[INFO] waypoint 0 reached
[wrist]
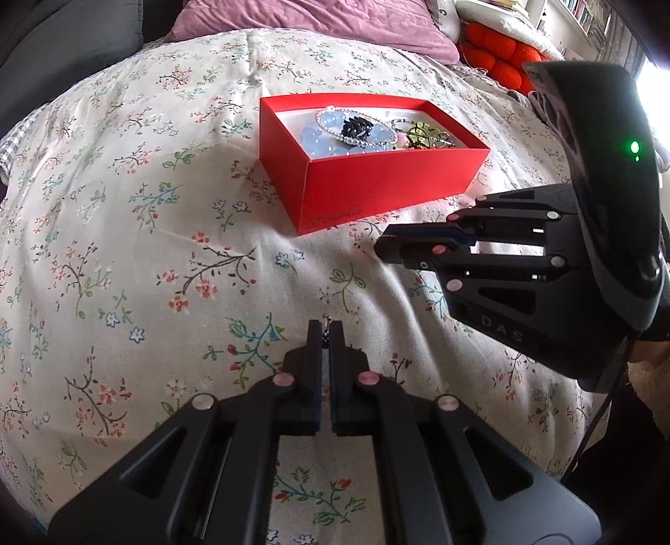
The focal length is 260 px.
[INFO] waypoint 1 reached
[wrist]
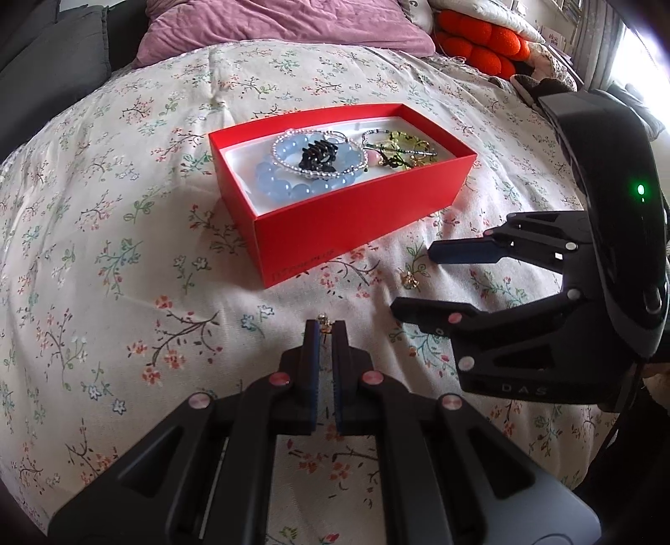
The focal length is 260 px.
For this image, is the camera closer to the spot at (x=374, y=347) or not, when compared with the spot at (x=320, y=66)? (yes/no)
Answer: yes
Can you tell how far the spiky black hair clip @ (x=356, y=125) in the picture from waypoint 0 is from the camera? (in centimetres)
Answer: 15.9 cm
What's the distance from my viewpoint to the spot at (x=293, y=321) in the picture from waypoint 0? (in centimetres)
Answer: 13.2 cm
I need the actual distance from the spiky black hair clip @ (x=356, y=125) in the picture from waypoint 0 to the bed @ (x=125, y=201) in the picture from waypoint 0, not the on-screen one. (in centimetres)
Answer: 18.1 cm
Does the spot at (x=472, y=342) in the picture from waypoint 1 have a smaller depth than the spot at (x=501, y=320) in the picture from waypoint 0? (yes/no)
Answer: no
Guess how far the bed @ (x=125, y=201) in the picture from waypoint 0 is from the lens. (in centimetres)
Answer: 15.1 cm
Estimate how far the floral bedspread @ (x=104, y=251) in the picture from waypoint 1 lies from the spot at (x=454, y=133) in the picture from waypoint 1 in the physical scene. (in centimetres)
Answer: 41.2 cm
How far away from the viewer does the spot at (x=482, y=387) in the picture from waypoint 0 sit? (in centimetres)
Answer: 12.3 cm
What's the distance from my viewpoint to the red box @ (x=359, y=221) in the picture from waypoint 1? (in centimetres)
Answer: 14.6 cm
